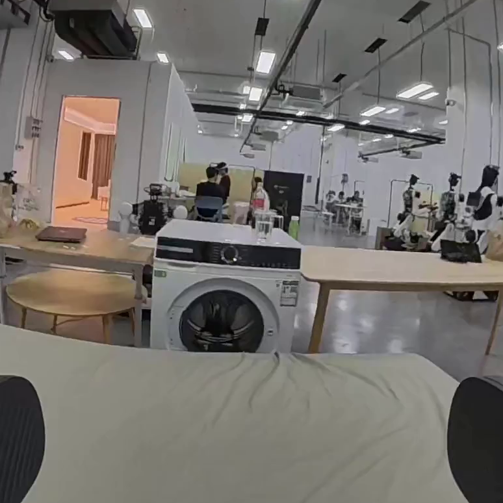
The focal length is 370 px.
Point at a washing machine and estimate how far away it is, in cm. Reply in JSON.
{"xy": [225, 288], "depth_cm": 141.0}
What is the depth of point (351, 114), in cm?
826.1
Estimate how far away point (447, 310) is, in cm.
328.1
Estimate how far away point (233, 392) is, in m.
0.800
